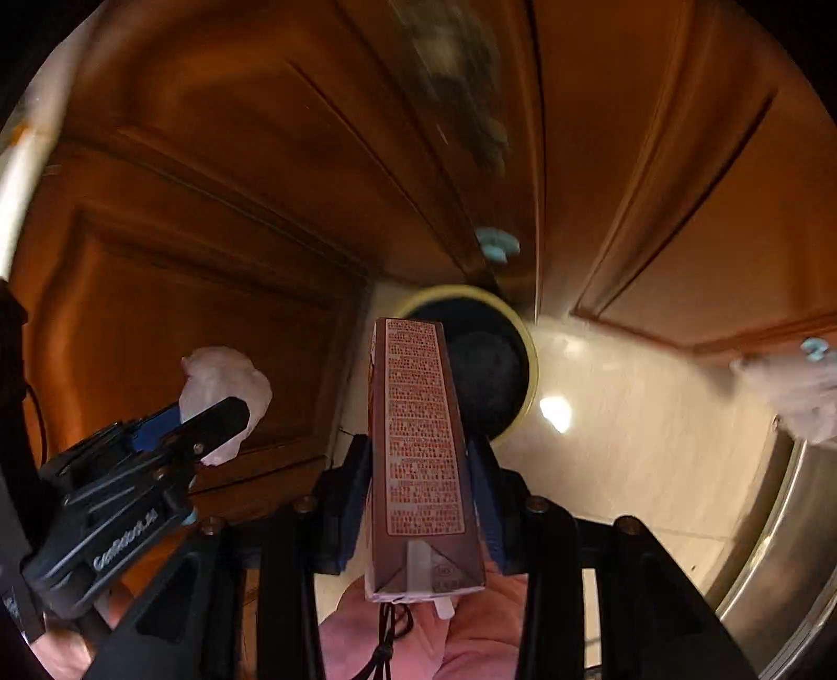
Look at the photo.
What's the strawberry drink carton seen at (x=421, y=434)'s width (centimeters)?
4 centimeters or so.

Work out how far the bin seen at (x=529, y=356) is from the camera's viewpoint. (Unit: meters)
It's 0.39 meters away.

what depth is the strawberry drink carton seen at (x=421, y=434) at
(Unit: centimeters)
It's about 12 centimeters away.

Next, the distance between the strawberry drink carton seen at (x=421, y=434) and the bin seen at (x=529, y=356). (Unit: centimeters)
~30 centimeters

